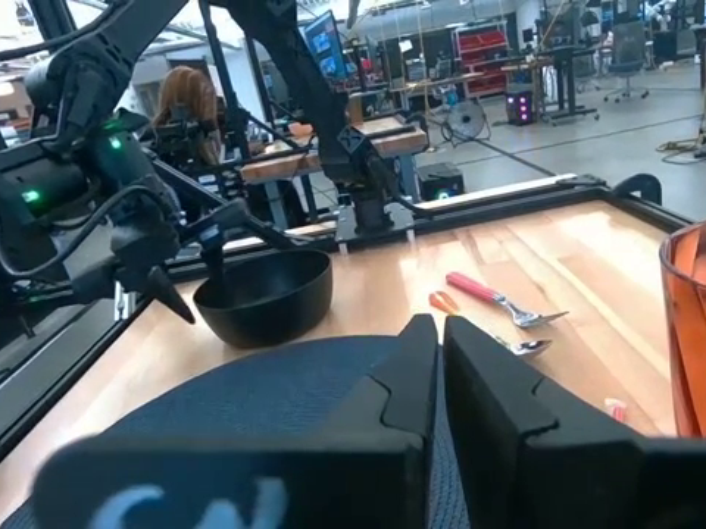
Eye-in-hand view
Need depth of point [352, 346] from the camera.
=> ~19.2 in.
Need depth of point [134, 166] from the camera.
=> ~18.5 in.
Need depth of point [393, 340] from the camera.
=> ~19.0 in.
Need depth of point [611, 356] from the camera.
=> ~15.2 in.
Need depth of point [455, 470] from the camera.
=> ~11.8 in.
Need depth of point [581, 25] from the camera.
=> ~174.6 in.
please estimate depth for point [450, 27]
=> ~171.3 in.
